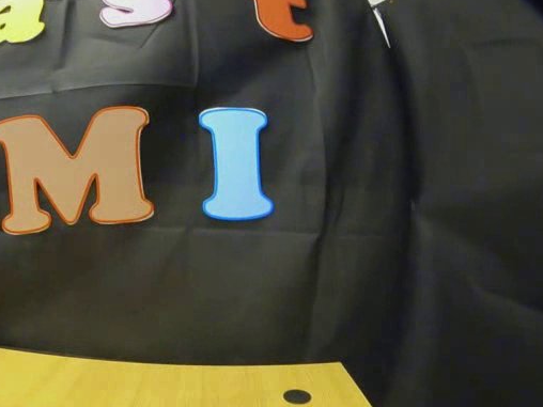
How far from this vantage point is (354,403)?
51.3 cm

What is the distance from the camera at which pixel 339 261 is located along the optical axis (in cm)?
79.2

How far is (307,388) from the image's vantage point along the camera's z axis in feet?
1.85

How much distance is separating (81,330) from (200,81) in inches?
26.85

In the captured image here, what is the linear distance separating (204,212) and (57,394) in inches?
19.24

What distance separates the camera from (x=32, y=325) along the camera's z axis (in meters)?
0.60

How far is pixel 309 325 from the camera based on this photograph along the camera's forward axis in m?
0.77

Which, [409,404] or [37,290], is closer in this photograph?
[37,290]

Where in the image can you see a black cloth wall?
(475,252)

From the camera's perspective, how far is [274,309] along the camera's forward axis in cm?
74.7

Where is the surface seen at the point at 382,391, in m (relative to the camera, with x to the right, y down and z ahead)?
(0.360, 0.538, 0.835)

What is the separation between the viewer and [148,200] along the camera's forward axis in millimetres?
687

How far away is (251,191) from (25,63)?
629mm

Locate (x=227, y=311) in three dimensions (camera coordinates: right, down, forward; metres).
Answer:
(-0.090, 0.259, 0.718)

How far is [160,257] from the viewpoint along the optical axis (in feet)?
2.25

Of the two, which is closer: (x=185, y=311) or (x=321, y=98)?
(x=185, y=311)

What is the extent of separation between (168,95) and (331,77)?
39.2 centimetres
